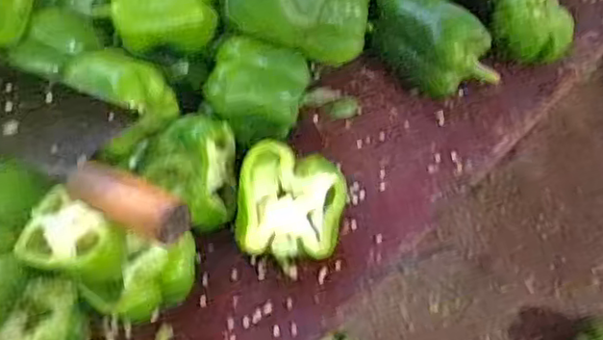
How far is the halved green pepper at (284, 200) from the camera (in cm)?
54.5
